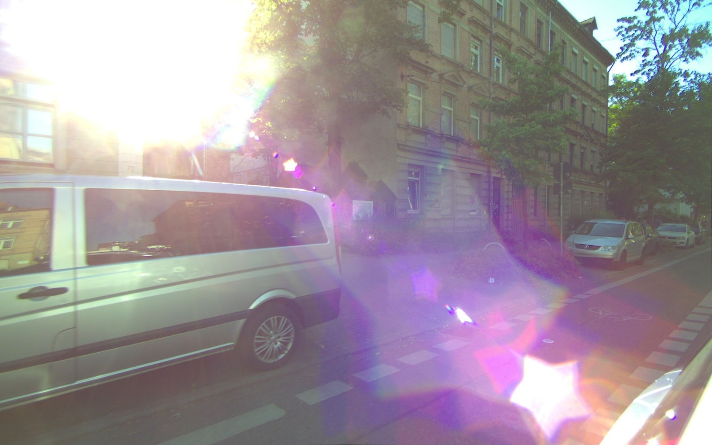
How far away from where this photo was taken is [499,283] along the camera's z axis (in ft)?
28.4

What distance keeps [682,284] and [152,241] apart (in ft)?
37.2

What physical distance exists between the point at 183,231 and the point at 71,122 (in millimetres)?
7178

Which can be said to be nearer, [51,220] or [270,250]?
[51,220]

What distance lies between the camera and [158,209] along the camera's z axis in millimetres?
3154

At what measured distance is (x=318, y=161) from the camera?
748 inches

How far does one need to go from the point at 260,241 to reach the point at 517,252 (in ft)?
26.6

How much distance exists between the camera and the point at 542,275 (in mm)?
8982

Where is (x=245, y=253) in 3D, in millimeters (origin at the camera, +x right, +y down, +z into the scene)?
(-1027, 328, 3573)

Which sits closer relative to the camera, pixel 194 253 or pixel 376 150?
pixel 194 253

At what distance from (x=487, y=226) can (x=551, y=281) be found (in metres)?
8.14

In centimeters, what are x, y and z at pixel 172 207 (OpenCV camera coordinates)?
(-153, -8, 315)

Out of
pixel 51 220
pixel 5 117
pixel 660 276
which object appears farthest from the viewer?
pixel 660 276

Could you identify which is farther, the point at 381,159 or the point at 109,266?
the point at 381,159

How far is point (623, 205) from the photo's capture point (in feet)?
118

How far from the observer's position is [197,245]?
3.29m

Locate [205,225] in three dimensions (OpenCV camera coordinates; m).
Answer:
(-1.32, 0.06, 3.33)

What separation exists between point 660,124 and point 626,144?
2024 millimetres

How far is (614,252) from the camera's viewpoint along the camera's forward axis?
11.8m

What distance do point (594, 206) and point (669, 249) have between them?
522 inches

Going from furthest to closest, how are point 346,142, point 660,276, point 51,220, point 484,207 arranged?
1. point 484,207
2. point 346,142
3. point 660,276
4. point 51,220

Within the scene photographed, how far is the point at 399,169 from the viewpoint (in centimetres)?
1499

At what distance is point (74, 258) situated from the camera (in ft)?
8.88
